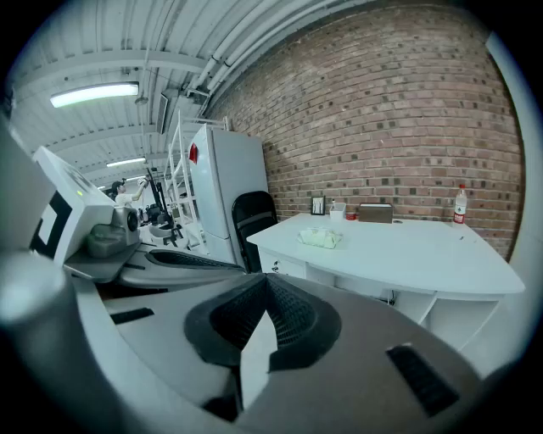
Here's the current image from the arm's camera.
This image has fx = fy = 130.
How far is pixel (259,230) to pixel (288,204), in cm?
Around 37.2cm.
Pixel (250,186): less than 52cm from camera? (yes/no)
no
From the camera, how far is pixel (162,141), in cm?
251.0cm, roughly.
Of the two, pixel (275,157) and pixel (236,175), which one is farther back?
Farther: pixel (275,157)
